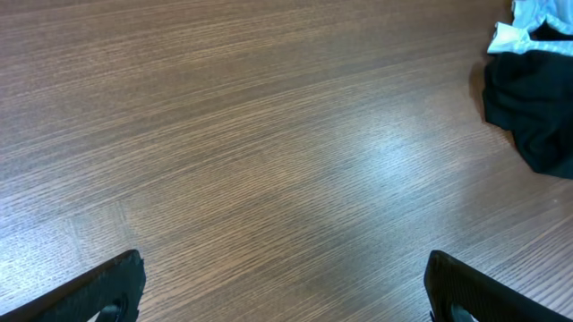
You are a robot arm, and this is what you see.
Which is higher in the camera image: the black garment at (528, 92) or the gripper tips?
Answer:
the black garment at (528, 92)
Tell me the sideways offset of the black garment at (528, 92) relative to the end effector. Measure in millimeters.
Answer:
297 millimeters right
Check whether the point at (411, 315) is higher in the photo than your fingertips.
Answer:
no
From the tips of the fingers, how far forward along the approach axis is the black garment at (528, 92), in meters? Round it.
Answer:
0.28 meters
